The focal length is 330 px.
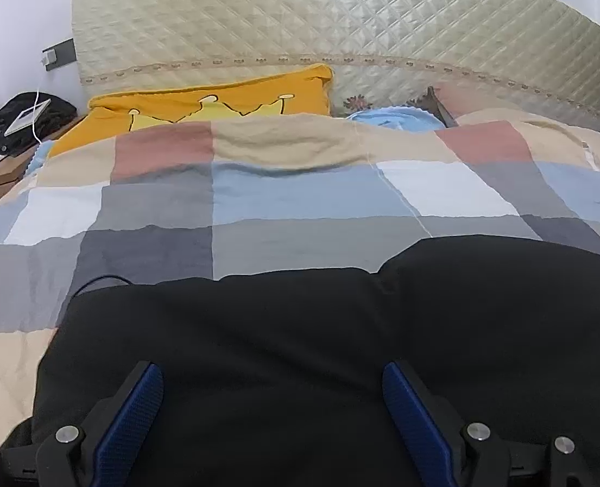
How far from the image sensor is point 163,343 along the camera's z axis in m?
0.114

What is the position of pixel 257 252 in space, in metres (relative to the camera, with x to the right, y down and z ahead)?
(-0.047, 0.010, 0.365)

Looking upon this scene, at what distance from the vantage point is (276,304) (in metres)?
0.127

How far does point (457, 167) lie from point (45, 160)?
802 mm

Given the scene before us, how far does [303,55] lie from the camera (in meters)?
0.750

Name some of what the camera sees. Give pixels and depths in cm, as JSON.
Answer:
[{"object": "yellow pillow", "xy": [214, 104], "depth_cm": 61.1}, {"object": "large black garment", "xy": [333, 340], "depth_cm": 12.0}, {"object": "checked quilt", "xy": [279, 204], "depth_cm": 44.0}, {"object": "blue pillow", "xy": [393, 120], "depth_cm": 70.3}, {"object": "quilted cream headboard", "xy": [333, 14], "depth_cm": 69.3}]

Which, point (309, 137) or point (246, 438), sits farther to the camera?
point (309, 137)

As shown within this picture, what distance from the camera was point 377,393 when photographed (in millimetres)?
112

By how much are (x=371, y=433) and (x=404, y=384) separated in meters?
0.021

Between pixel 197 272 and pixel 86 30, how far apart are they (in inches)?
33.59

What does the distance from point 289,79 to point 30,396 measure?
73.3 cm

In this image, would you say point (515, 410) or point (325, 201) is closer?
point (515, 410)

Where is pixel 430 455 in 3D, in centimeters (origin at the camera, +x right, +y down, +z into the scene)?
(3.7, 5.5, 7.2)

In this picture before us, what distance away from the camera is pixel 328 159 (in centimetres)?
53.2

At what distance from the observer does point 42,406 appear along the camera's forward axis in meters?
0.086

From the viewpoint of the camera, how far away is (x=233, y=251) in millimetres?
365

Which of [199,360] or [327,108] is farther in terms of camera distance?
[327,108]

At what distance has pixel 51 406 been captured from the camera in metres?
0.088
